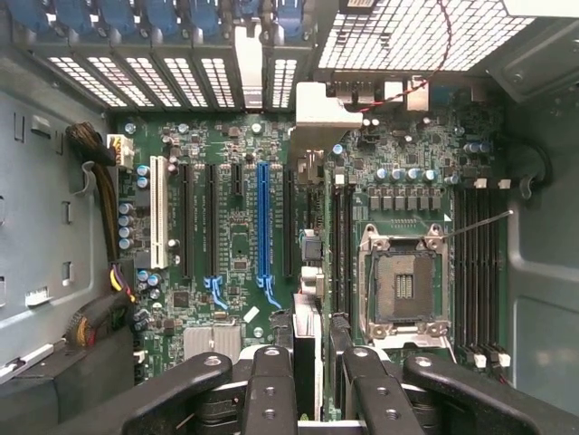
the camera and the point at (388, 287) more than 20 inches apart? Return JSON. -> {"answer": false}
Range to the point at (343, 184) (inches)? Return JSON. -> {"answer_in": 10.9}
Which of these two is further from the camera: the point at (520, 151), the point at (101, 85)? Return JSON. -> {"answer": "point at (520, 151)"}
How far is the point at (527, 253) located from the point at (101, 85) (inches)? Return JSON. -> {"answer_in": 13.3}
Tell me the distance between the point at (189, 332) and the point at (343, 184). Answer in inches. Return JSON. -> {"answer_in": 6.5}
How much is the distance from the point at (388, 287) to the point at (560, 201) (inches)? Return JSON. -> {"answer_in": 5.5}
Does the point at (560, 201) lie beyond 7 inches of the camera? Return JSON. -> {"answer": true}
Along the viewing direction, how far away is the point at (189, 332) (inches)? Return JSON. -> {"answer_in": 10.9}
